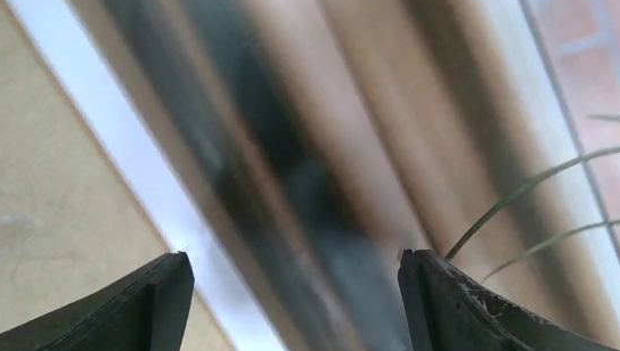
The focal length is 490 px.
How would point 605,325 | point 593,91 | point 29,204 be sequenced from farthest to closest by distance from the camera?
point 29,204
point 605,325
point 593,91

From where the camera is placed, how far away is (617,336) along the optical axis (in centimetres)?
15.3

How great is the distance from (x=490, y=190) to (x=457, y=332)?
0.185 feet

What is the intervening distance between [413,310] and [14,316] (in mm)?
163

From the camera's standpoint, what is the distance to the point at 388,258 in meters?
0.160

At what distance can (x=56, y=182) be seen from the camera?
0.175 meters

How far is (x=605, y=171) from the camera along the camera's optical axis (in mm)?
137

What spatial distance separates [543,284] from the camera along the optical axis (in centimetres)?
15.3

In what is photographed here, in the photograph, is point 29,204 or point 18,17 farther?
point 29,204

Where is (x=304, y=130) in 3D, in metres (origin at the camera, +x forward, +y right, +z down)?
(0.150, -0.001, -0.014)

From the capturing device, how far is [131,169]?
0.549 ft

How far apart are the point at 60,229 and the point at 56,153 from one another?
0.030 meters

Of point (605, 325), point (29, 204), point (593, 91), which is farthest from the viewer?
point (29, 204)

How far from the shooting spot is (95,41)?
6.04 inches

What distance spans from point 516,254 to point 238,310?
3.88 inches

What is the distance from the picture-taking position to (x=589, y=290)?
0.492 ft

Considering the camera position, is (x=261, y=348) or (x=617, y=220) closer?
(x=617, y=220)

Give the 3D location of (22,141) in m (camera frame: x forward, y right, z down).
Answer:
(0.172, -0.100, -0.012)

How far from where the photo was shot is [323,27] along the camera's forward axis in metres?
0.138

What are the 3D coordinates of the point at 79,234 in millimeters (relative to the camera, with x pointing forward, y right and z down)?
(181, -85, 22)

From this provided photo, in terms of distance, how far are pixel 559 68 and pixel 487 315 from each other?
0.246ft

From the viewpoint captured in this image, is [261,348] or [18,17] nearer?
[18,17]

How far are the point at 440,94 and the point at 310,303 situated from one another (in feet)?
0.278
